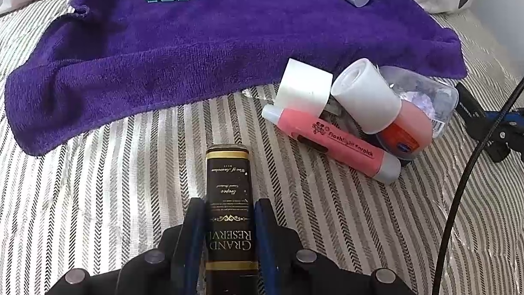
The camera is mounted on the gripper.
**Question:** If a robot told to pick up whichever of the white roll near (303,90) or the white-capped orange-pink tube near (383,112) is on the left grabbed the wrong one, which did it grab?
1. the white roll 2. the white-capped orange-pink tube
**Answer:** 2

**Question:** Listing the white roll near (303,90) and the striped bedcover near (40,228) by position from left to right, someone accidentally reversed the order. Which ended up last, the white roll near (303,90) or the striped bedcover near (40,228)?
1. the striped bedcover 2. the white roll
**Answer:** 1

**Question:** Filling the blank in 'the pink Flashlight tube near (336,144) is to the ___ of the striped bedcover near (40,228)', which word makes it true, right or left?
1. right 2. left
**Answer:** 1

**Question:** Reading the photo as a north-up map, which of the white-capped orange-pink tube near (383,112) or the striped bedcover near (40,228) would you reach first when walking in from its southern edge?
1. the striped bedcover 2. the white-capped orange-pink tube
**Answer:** 1

